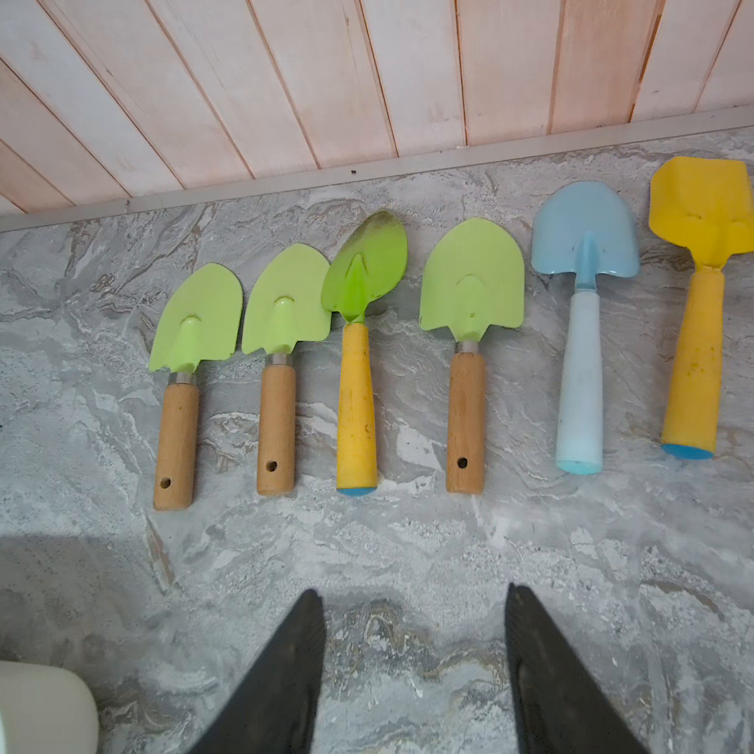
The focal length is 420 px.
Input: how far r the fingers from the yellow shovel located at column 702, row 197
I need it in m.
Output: Roughly 0.295 m.
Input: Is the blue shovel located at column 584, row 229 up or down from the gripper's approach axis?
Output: Up.
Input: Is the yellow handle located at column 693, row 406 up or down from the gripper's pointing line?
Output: Down.
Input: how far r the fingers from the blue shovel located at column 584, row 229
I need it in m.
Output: Roughly 0.259 m.
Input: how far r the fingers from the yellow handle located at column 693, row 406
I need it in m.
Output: Roughly 0.201 m.
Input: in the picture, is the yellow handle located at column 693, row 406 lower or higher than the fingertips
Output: Higher.
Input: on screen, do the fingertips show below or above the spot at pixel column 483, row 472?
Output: Below.
